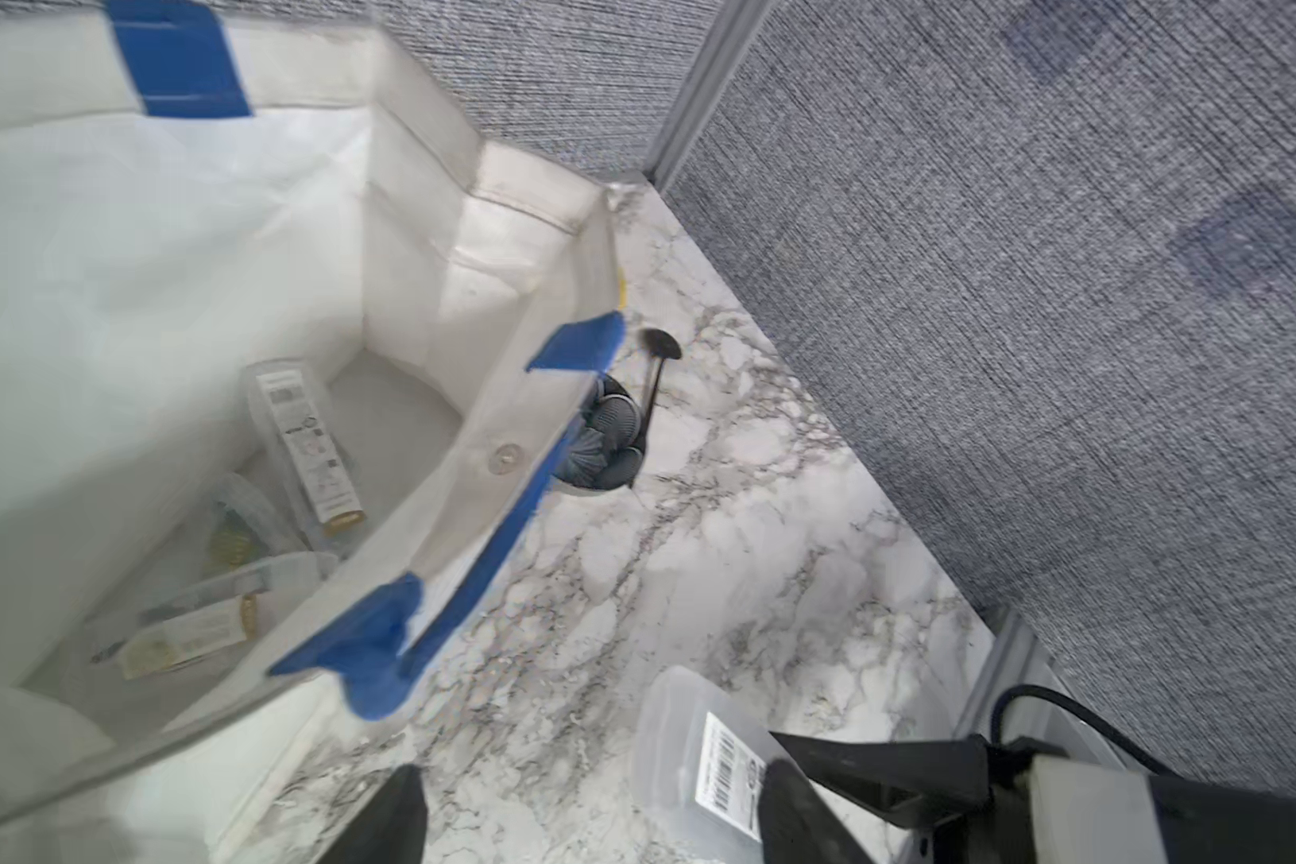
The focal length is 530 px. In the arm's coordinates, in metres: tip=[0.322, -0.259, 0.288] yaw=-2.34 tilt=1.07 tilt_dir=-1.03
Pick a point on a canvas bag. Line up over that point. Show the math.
Canvas bag: at (136, 247)
Spot straight below the gripper: (383, 814)
Gap right in the image ≈ -0.163 m
Gap up in the image ≈ 0.204 m
Image right, in the arm's axes = (cos(yaw), sin(yaw)) = (cos(-2.34), sin(-2.34)) = (-0.696, -0.718)
Image up, in the arm's axes = (-sin(yaw), cos(yaw)) = (0.718, -0.696)
Move = gap right × image right + gap up × image up = -0.163 × (-0.696, -0.718) + 0.204 × (0.718, -0.696) = (0.260, -0.025) m
Goal = tip + move = (0.322, -0.259) + (0.260, -0.025) = (0.582, -0.284) m
Distance to move = √(0.260² + (-0.025)²) = 0.261 m
Lined up before the move (within 0.02 m)? 0.261 ≥ 0.02, so no
